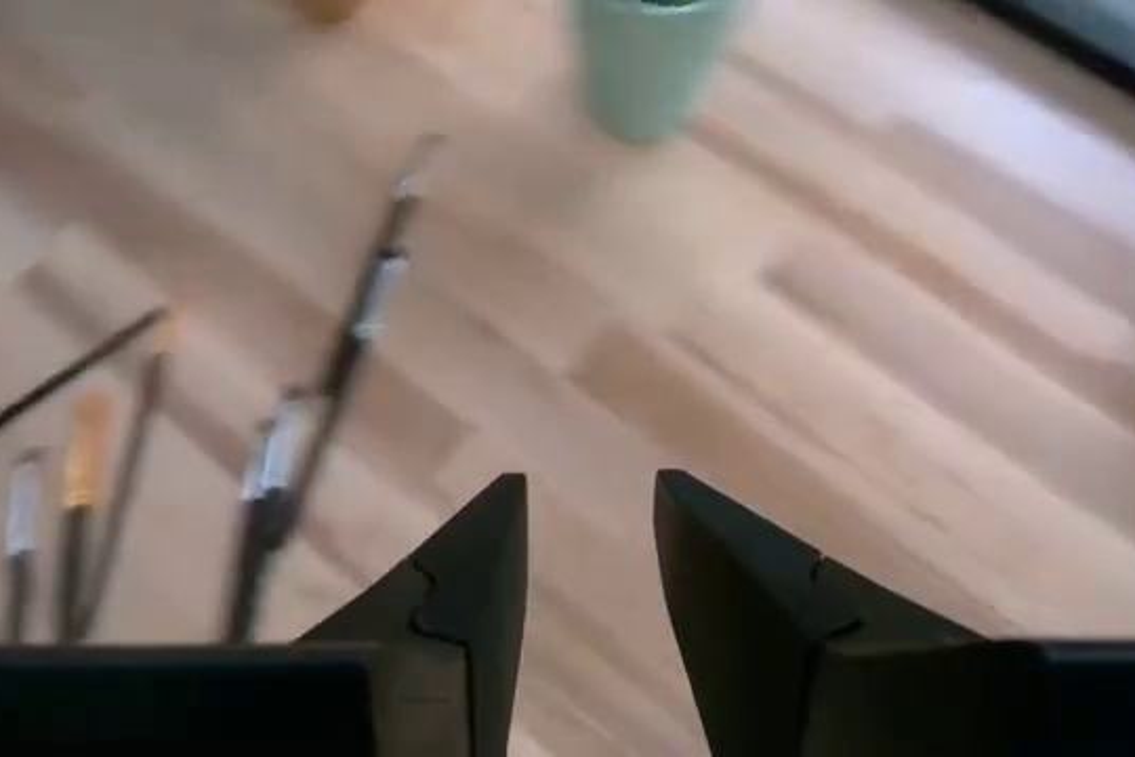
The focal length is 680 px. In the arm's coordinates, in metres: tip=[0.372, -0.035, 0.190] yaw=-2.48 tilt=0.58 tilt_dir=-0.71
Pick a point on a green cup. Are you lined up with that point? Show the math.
Green cup: pixel (652, 43)
Spot straight below the gripper: (615, 512)
Gap right in the picture ~ 0.018 m
Gap up in the picture ~ 0.168 m
Picture right, in the arm's axes = (cos(yaw), sin(yaw)) = (cos(-2.48), sin(-2.48)) = (-0.789, -0.614)
Picture up, in the arm's axes = (-sin(yaw), cos(yaw)) = (0.614, -0.789)
Move = gap right * picture right + gap up * picture up = 0.018 * (-0.789, -0.614) + 0.168 * (0.614, -0.789) = (0.089, -0.144) m
Target = tip + move = (0.372, -0.035) + (0.089, -0.144) = (0.461, -0.179) m
Length of the move = sqrt(0.089**2 + (-0.144)**2) = 0.169 m
Lined up (within 0.02 m)? 0.169 >= 0.02, so no
